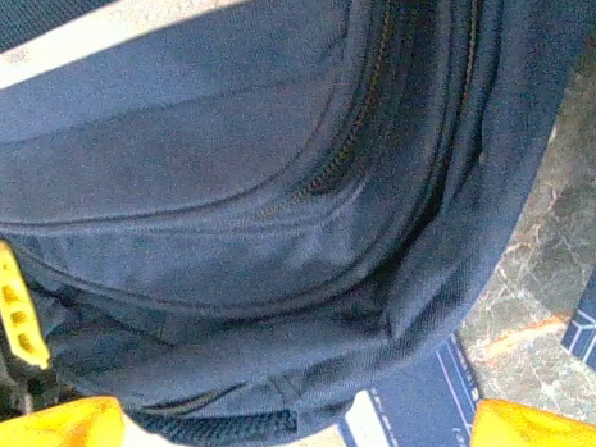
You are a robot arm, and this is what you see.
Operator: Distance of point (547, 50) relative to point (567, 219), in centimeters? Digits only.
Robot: 7.6
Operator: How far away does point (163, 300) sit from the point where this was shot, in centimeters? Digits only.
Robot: 20.6
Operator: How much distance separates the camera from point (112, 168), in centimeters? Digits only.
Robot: 17.5
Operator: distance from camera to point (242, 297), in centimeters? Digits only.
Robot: 18.9
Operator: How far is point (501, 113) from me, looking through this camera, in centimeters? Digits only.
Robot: 12.8
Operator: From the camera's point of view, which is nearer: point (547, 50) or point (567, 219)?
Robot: point (547, 50)
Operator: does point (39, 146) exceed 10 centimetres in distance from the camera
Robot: Yes.
